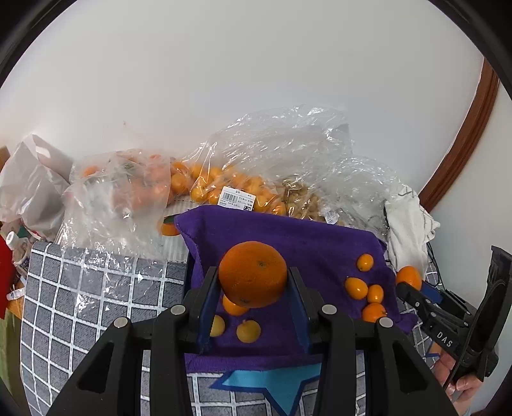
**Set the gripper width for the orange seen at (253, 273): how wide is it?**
3.9 cm

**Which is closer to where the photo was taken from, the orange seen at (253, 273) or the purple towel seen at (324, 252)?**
The orange

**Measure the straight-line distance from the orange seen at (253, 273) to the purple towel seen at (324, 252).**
25.0 cm

